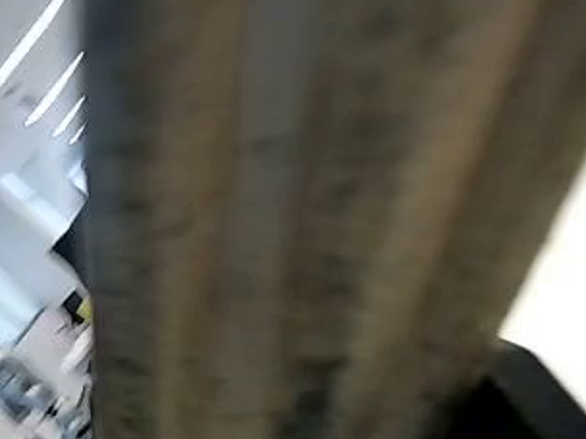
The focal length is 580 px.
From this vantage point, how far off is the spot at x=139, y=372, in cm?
6.2 centimeters
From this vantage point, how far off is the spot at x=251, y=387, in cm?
6.5 centimeters
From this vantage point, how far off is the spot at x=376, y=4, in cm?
5.1 centimeters
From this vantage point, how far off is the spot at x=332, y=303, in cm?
6.2 centimeters
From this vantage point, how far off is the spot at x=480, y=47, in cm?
5.6 centimeters
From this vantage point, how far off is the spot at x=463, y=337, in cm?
6.8 centimeters
